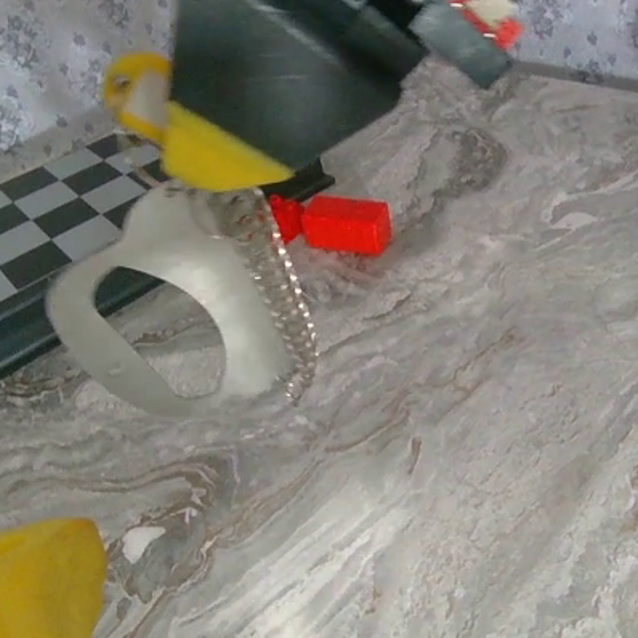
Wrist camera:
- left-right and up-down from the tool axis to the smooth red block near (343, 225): left by 5.2 cm / down by 6.5 cm
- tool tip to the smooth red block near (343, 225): 38.5 cm
